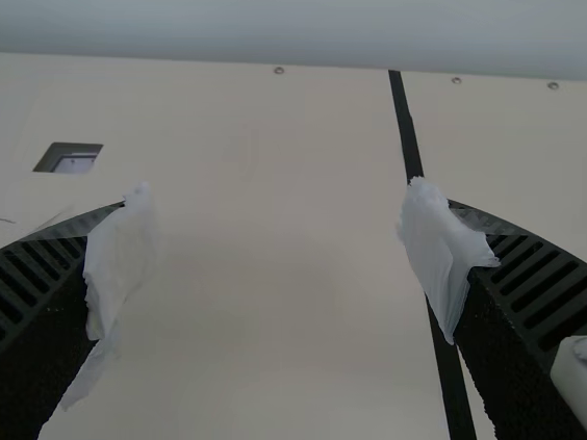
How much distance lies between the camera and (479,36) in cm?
59.0

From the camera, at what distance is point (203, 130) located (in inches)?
19.74

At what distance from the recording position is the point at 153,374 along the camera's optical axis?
1.040ft

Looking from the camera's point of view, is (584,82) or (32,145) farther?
(584,82)

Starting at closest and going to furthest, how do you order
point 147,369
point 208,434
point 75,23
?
point 208,434
point 147,369
point 75,23

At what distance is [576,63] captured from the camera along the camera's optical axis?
1.980 feet

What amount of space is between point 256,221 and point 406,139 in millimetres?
215

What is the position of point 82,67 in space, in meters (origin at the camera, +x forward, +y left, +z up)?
(0.596, 0.307, 0.223)

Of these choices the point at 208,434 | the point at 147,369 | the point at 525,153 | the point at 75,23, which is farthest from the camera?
the point at 75,23

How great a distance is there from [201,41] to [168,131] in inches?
8.39

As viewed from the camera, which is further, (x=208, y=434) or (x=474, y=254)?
(x=208, y=434)

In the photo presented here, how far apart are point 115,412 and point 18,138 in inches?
14.35

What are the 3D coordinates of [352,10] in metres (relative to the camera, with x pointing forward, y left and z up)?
(0.578, -0.085, 0.302)

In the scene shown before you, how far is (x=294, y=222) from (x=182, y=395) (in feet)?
0.608

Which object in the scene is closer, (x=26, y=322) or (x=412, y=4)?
(x=26, y=322)

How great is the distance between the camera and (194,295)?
1.182 ft

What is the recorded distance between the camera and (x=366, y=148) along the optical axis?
1.578 ft

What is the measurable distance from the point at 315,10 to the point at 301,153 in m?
0.251

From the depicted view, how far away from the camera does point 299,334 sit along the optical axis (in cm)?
33.8

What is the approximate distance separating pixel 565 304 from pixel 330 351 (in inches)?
10.70

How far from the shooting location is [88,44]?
64.6 centimetres

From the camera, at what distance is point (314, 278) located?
1.217ft

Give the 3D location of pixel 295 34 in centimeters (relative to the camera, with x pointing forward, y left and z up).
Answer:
(61.1, -0.2, 28.1)
